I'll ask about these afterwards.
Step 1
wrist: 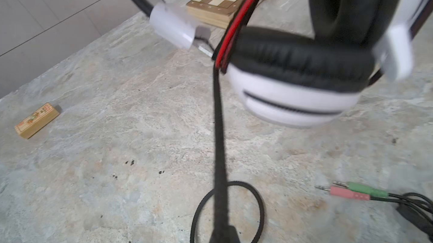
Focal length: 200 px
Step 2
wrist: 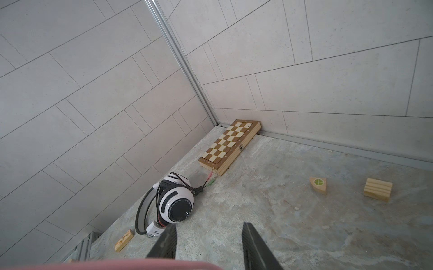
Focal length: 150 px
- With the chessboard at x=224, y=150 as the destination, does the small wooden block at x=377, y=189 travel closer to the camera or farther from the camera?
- Farther
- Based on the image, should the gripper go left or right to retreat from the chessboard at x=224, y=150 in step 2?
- Left
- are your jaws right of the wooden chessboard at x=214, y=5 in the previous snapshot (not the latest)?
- Yes
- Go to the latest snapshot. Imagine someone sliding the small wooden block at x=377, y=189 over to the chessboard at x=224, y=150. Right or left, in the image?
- Left
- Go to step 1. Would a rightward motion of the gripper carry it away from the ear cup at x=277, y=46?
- No
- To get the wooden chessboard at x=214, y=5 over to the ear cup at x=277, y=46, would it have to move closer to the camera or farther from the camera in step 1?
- Closer
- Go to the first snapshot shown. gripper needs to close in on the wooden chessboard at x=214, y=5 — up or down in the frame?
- Up
